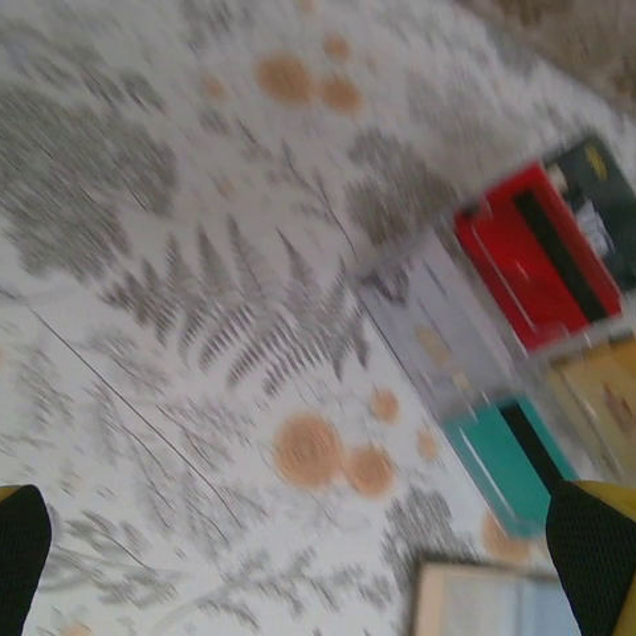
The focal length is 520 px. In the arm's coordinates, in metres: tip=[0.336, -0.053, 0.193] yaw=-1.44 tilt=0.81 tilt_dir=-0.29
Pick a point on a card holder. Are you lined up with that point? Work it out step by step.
Card holder: pixel (522, 239)
Where the gripper would land if lowered straight down: (150, 481)
Error right in the picture ≈ 0.181 m
Error up in the picture ≈ 0.124 m
Picture right, in the arm's axes = (cos(yaw), sin(yaw)) = (cos(-1.44), sin(-1.44)) = (0.130, -0.991)
Picture up, in the arm's axes = (-sin(yaw), cos(yaw)) = (0.991, 0.130)
Move = error right · picture right + error up · picture up = 0.181 · (0.130, -0.991) + 0.124 · (0.991, 0.130) = (0.146, -0.163) m
Goal = tip + move = (0.336, -0.053) + (0.146, -0.163) = (0.482, -0.216) m
Distance to move = √(0.146² + (-0.163)²) = 0.219 m
Lined up (within 0.02 m)? 0.219 ≥ 0.02, so no
